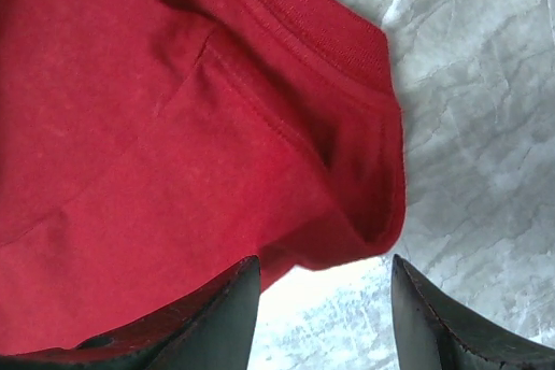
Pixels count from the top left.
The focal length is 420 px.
> Estimate the distance between the fingertips and the red cloth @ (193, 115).
(a) 0.205 m
(b) 0.079 m
(c) 0.332 m
(d) 0.127 m
b
